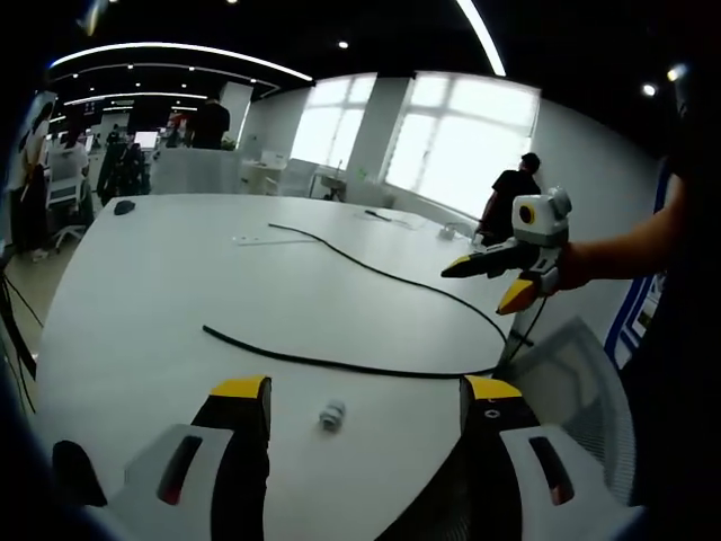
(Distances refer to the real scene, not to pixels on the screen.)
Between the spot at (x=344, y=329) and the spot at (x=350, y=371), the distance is 8.7 cm.
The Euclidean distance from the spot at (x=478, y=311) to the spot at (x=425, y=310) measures 18.2 cm.
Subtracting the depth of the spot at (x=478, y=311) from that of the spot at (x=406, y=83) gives 199.1 cm.
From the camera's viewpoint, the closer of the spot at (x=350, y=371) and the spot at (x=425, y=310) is the spot at (x=350, y=371).
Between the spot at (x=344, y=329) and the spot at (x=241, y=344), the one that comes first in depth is the spot at (x=241, y=344).
